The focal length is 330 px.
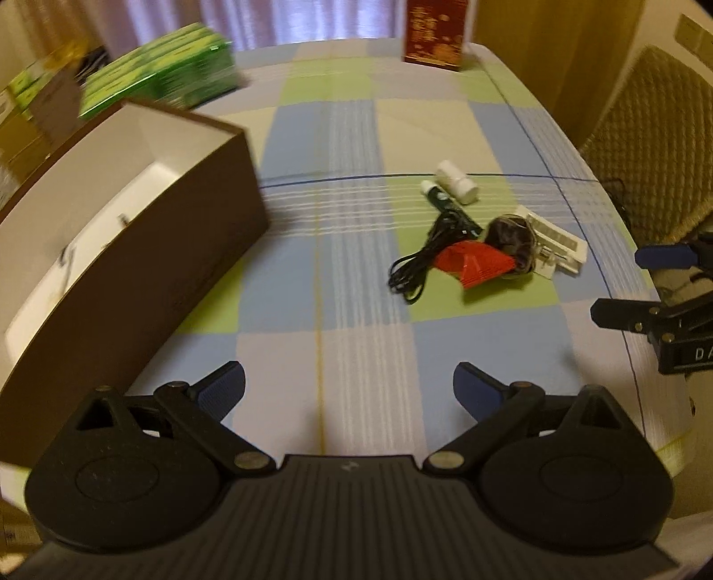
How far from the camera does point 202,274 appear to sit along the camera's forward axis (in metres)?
0.268

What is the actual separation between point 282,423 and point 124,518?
0.669 ft

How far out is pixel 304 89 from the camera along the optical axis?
453 millimetres

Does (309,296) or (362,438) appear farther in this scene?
(309,296)

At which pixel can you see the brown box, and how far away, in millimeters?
(134,268), 198 millimeters

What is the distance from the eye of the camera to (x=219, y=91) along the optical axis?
1.450 ft

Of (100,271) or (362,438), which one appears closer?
(100,271)

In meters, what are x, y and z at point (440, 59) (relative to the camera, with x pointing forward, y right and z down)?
(0.474, 0.157, -0.400)

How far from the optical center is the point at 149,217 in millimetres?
190

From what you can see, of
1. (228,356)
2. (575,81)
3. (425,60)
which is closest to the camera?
(228,356)

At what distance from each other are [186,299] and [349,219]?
17.1cm

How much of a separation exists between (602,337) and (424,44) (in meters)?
0.523

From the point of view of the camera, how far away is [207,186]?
0.223 metres

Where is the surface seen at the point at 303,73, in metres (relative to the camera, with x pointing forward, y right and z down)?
(0.481, -0.082, -0.361)

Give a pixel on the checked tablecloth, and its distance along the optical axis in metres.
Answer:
[343, 250], 0.305 metres

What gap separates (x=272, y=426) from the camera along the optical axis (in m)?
0.230

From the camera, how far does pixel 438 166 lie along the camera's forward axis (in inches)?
14.25

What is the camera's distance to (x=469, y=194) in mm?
320

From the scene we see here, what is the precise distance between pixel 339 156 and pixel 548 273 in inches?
10.37
